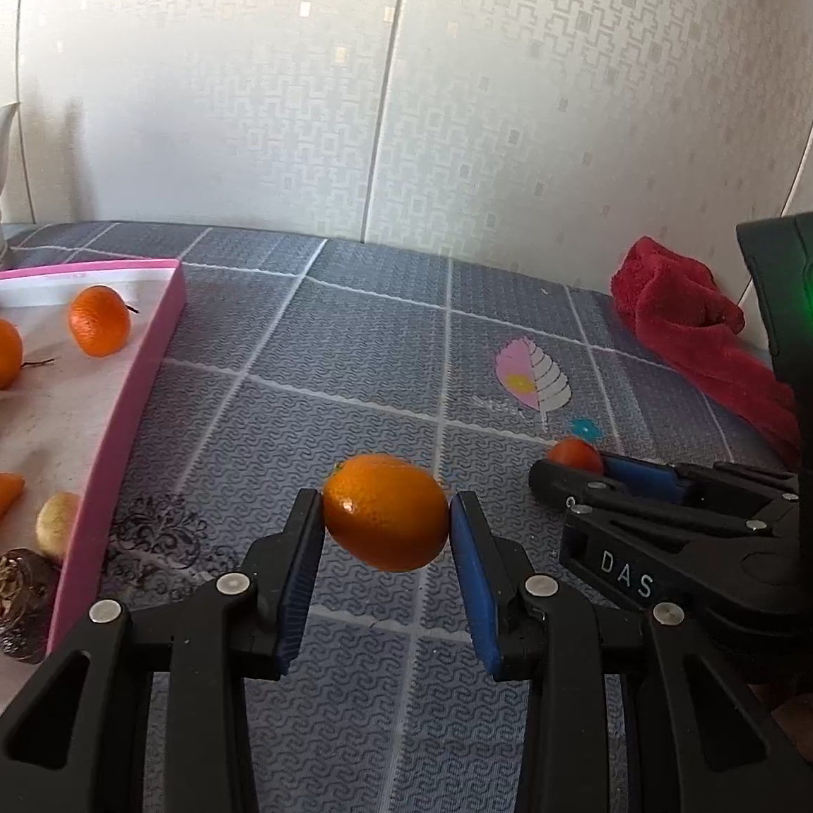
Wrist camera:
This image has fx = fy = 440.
**Question:** Switching sharp focus from the orange fruit located at [382, 508] to the red tomato located at [571, 450], should the focus distance move nearer or farther?
**Answer:** farther

**Question:** To close the gap between the orange fruit located at [382, 508] and the red tomato located at [571, 450] by moving only the red tomato located at [571, 450], which way should the arm slide it in the image, left or right?
**Answer:** left

**Question:** Which vertical edge of the picture, right or left, is furthest from the red tomato located at [571, 450]?
**Answer:** left

